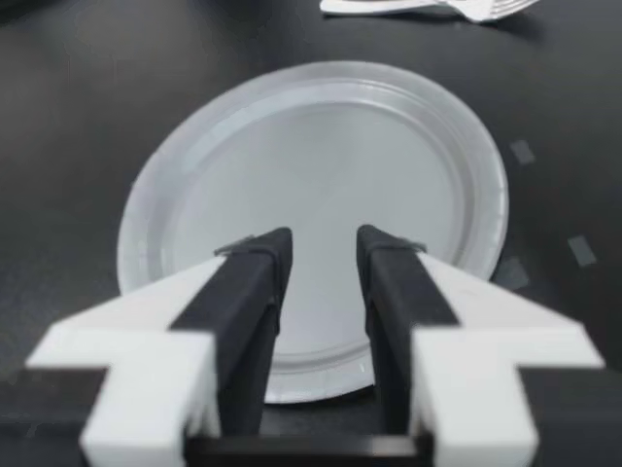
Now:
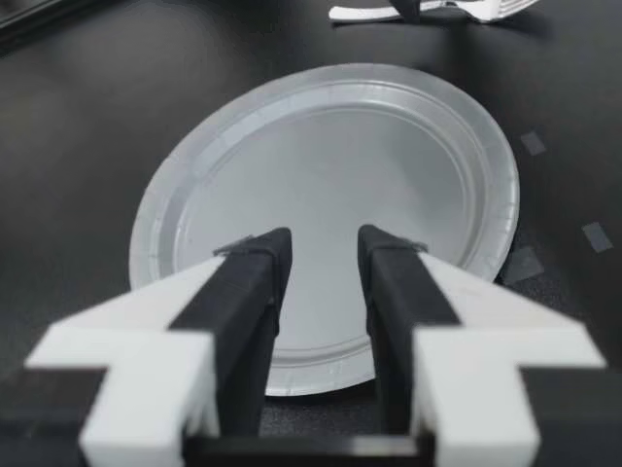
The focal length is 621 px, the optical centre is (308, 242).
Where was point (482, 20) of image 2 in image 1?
[474, 20]
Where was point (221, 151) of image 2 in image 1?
[210, 147]
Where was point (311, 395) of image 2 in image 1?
[301, 401]
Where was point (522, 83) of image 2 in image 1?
[513, 88]
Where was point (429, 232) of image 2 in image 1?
[418, 239]
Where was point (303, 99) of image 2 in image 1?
[294, 96]
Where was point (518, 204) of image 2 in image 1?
[507, 217]
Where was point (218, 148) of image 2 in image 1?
[207, 144]
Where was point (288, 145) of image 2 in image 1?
[278, 143]
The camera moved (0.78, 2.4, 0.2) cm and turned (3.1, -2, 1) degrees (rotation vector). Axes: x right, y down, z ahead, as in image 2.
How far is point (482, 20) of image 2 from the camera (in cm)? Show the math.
Same point in image 1: (474, 20)
Lens distortion: small
Without the rotation = (474, 20) rotated by (-3.1, 2, -1) degrees = (491, 52)
Shift in y = 52 - 20 = 32 px
Pixels from centre = 52 - 242 = -190 px
Depth = (focal length * move down - pixels from centre * move ahead) / shift = (621 * 2.4 - (-190) * 0.2) / 32 = (1490.4 - (-38)) / 32 = 1528.4 / 32 = 47.8 cm
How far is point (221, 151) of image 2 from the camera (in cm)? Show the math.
Same point in image 1: (210, 147)
Lens distortion: small
Without the rotation = (210, 147) rotated by (-3.1, 2, -1) degrees = (231, 183)
Shift in y = 183 - 151 = 32 px
Pixels from centre = 183 - 242 = -59 px
Depth = (focal length * move down - pixels from centre * move ahead) / shift = (621 * 2.4 - (-59) * 0.2) / 32 = (1490.4 - (-11.8)) / 32 = 1502.2 / 32 = 46.9 cm
